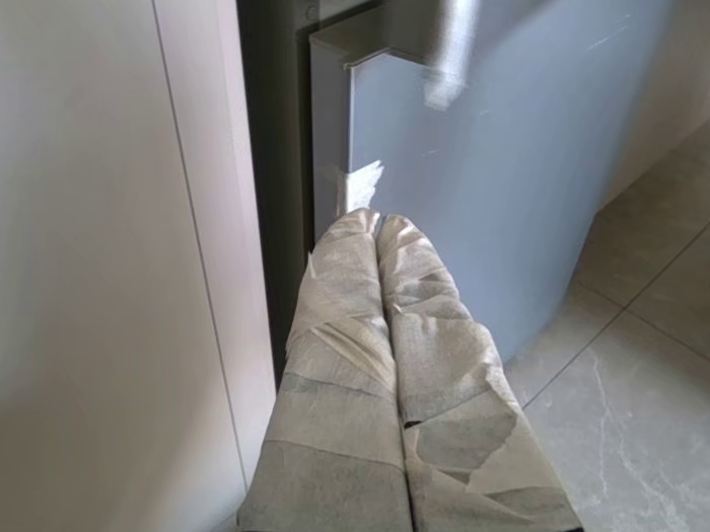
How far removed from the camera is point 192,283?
1.993 feet

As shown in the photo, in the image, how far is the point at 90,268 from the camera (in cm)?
51.0

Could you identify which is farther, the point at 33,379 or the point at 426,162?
the point at 426,162

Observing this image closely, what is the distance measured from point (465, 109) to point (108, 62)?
333mm

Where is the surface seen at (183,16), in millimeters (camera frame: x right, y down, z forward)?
(-119, -171, 452)

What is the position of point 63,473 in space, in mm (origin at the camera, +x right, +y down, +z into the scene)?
(-280, 198, 619)

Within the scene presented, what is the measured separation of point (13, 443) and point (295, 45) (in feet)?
1.332

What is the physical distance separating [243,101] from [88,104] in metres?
0.138

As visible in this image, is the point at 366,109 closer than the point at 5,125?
No

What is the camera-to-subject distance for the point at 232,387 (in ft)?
2.481

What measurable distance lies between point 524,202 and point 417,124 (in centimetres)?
32.2

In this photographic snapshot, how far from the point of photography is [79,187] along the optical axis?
0.463 meters

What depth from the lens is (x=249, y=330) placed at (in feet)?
2.358

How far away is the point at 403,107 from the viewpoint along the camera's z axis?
557 mm

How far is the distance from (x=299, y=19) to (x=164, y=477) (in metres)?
0.528

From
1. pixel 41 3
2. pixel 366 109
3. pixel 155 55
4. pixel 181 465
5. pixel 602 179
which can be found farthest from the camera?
pixel 602 179

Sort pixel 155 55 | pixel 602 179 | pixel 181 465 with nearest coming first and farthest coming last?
pixel 155 55, pixel 181 465, pixel 602 179

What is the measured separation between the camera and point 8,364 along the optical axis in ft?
1.644

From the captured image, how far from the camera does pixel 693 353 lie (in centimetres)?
131.7

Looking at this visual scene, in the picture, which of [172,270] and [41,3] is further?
[172,270]

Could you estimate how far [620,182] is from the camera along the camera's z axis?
1446 mm

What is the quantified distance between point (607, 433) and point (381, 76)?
2.959 ft

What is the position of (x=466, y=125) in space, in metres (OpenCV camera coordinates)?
(0.104, -0.136, 0.650)
